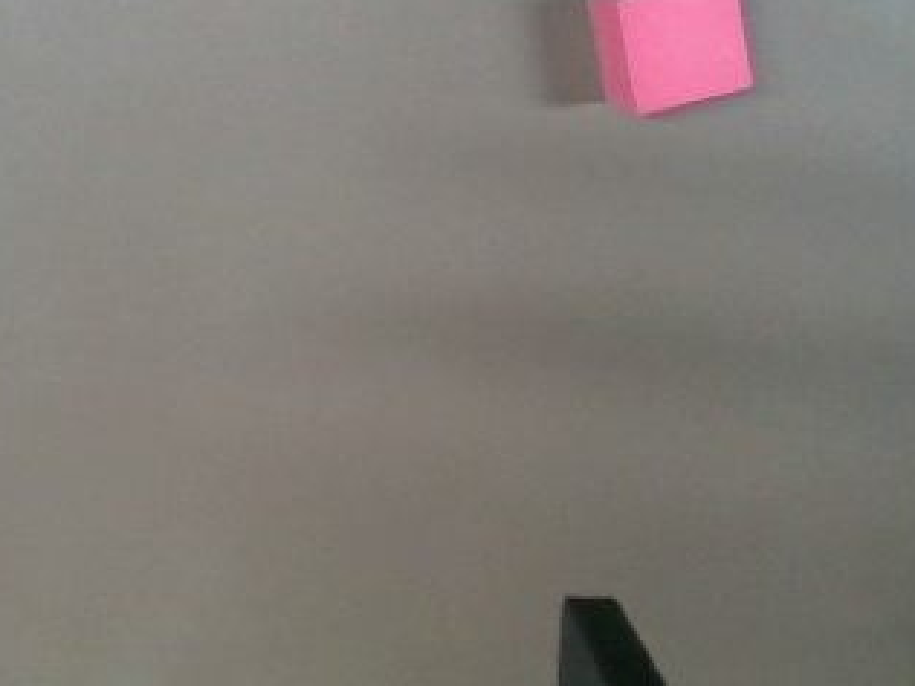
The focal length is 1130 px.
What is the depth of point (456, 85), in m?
0.620
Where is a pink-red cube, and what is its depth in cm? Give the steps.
Pixel: (670, 33)
Edges: (600, 55), (742, 29)
Size in the image = √((742 - 600)² + (55 - 29)²) = 144 px
True size ≈ 7.0 cm
Distance from the camera = focal length × true size / size in the image = 1130 × 7.0 / 144 = 54.9 cm
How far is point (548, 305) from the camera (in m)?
0.649
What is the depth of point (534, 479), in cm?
67.4
